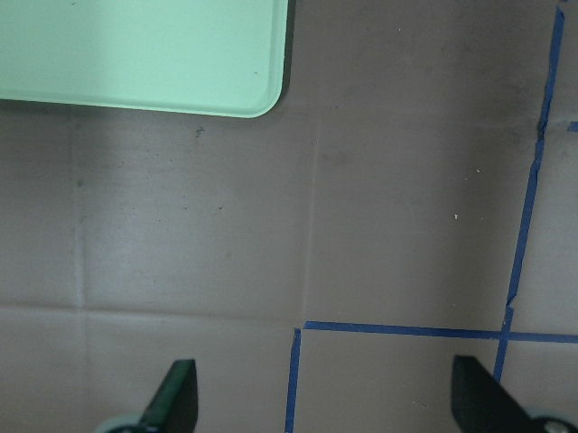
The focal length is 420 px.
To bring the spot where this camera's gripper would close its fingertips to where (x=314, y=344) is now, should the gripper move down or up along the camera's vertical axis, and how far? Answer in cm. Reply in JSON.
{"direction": "down", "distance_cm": 9.0}

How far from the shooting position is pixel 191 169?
437 millimetres

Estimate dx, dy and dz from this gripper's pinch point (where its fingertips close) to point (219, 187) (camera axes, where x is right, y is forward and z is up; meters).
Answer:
(-0.091, 0.281, 0.088)

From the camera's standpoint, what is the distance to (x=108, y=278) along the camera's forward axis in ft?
1.512

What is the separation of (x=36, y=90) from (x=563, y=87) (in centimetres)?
53.3

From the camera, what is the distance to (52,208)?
1.458ft

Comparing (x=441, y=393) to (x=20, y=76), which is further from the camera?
(x=441, y=393)

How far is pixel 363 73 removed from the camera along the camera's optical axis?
41.9 centimetres

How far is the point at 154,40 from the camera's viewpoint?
410mm

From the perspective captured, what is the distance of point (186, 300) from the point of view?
1.531 ft

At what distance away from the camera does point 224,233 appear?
1.481 ft

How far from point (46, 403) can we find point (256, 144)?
397 mm

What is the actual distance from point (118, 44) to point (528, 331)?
54.1 centimetres

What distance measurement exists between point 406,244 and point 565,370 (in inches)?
9.90

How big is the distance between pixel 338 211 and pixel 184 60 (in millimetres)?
219

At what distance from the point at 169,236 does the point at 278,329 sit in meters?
0.161

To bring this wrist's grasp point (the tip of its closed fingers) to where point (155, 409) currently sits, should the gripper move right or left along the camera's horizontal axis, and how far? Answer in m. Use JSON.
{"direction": "left", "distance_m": 0.048}

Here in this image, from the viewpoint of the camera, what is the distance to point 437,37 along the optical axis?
0.413 meters

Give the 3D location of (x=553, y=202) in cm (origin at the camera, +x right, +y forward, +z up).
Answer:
(27.8, 44.8, 1.2)

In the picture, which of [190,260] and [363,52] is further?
[190,260]

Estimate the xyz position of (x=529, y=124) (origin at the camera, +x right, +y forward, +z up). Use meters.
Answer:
(0.243, 0.430, 0.093)

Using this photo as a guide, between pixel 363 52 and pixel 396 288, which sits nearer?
pixel 363 52

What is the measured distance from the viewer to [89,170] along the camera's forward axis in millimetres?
436

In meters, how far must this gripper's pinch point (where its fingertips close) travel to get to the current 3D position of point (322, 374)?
0.352

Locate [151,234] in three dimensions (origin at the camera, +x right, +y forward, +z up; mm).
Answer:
(-155, 451, -22)
